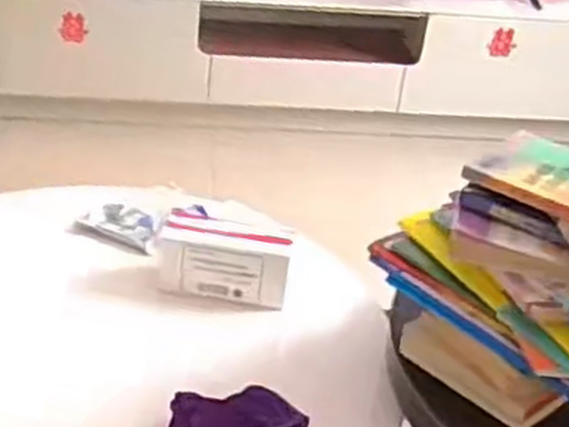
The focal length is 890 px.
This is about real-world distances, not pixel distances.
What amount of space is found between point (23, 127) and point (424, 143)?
1.18 m

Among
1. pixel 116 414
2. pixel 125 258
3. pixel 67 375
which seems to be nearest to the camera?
pixel 116 414

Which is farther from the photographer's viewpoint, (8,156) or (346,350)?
(8,156)

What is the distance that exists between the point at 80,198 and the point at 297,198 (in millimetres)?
1315

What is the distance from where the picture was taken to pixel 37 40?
2441 mm

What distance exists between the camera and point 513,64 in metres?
2.64

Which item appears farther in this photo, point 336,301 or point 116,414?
point 336,301

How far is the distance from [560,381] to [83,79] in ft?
6.33

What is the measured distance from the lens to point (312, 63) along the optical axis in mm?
2618

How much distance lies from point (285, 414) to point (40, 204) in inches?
22.99

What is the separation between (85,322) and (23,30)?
144.4 cm

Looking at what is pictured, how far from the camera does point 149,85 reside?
8.364 feet

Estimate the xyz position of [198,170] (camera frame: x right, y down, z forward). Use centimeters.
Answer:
(-26.2, -12.9, 269.9)

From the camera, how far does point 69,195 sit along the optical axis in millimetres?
1400

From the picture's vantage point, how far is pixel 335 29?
2.60 m

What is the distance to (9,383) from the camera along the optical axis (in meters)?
1.09

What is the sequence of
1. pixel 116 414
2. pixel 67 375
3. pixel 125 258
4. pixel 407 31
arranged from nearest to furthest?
pixel 116 414 → pixel 67 375 → pixel 125 258 → pixel 407 31

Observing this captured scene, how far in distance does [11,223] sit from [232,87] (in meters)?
1.38

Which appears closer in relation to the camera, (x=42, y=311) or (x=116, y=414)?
(x=116, y=414)

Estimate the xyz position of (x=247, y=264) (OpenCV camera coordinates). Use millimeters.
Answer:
(-50, 68, 1187)

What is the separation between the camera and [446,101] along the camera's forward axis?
2634mm

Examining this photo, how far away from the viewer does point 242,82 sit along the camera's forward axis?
2.63m

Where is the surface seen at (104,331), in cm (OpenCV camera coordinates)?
(-24.7, 16.1, 120.9)
